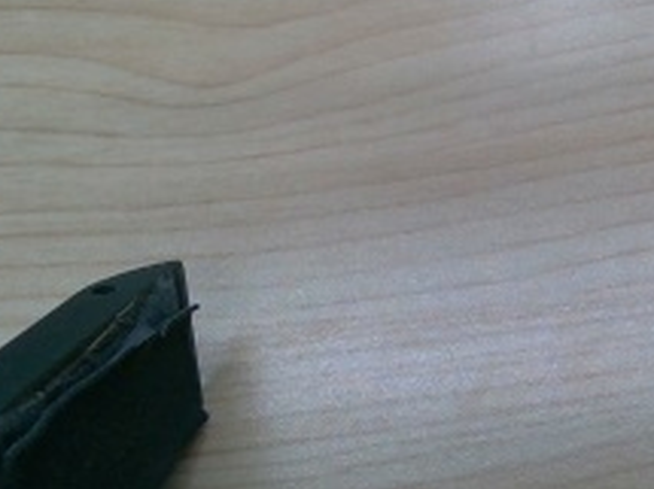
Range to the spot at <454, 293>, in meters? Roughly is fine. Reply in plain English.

The z-distance from the camera to the spot at <454, 293> is 0.10m.

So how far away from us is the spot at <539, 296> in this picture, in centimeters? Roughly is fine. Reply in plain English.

The depth of the spot at <539, 296> is 10cm.

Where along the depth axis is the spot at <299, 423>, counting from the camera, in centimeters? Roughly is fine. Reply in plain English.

The depth of the spot at <299, 423> is 10cm.

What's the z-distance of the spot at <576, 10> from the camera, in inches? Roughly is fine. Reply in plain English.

The distance from the camera to the spot at <576, 10> is 5in.

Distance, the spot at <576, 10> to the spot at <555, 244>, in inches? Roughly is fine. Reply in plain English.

The estimated distance from the spot at <555, 244> to the spot at <576, 10> is 2in.

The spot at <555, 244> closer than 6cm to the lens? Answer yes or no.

no

